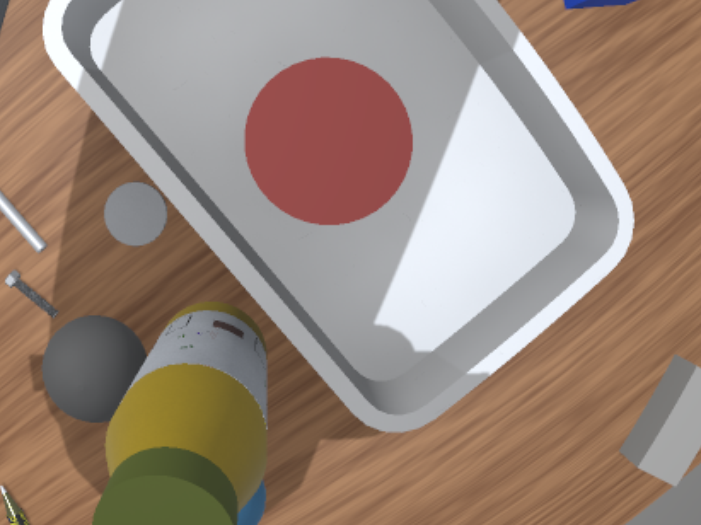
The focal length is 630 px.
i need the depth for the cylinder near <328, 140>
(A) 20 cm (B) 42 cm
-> (A)
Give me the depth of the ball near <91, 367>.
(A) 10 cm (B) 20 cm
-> (B)
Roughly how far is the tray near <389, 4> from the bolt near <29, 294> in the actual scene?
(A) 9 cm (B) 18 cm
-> (B)
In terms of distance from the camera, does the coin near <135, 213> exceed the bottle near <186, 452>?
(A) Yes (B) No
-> (A)
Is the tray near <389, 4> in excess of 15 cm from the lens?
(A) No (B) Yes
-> (B)
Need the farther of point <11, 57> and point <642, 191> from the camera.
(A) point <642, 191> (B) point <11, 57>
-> (A)
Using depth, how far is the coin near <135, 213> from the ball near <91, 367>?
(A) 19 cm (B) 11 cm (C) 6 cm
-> (C)
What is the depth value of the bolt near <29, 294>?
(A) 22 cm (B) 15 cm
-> (A)
